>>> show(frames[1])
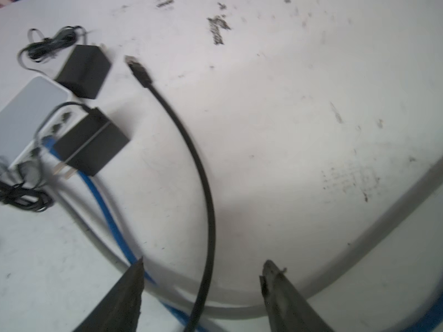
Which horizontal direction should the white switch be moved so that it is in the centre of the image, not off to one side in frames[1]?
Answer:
right
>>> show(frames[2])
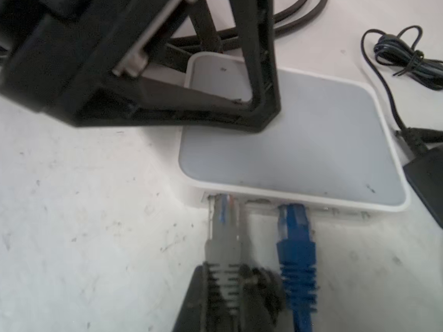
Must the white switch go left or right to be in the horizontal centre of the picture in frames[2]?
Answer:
left
